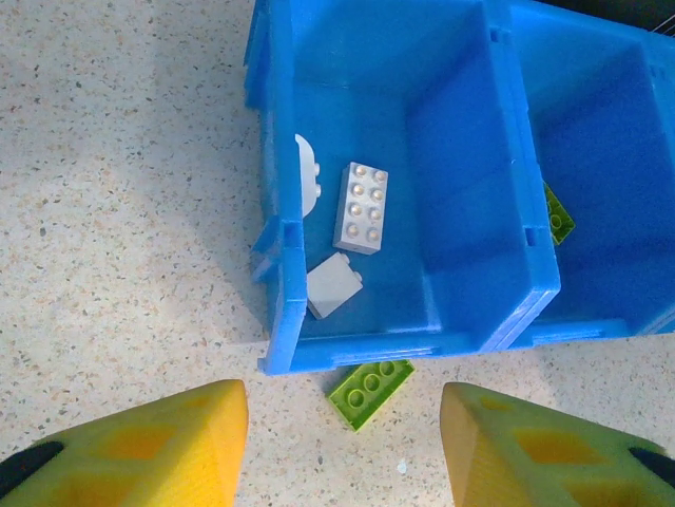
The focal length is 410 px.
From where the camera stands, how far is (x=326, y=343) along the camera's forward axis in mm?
244

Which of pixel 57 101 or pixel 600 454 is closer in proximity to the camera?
pixel 600 454

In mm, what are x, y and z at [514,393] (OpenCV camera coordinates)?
(149, 118, 344)

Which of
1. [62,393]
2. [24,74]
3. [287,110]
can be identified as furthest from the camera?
[24,74]

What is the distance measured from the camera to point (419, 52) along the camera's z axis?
0.31 m

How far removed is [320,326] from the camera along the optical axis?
0.973 ft

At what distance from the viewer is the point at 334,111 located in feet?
1.11

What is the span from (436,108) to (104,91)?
24.2cm

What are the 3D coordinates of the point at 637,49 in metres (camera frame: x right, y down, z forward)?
(0.238, -0.161, 0.322)

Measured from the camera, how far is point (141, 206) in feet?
0.91

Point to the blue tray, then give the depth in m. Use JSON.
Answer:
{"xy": [276, 318], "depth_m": 0.199}

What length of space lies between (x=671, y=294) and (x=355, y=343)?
0.787ft

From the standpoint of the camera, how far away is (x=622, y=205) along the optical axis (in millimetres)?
334

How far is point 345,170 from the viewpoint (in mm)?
319

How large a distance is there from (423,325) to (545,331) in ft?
0.29

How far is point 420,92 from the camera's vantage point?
34.0 cm

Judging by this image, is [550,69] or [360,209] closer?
[360,209]

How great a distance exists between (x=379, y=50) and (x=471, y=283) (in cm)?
18.5
